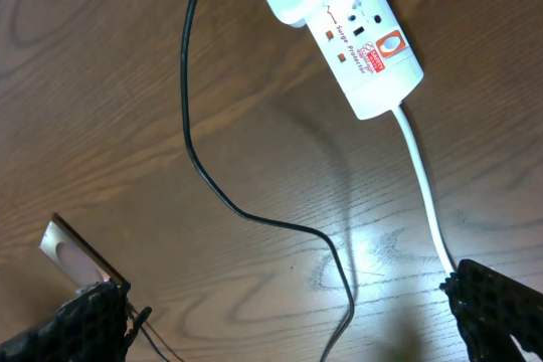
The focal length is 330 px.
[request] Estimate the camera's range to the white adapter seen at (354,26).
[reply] 11.0 inches.
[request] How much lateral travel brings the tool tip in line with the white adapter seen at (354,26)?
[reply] Right by 2.6 inches.
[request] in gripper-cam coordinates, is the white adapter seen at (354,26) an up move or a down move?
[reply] Up.
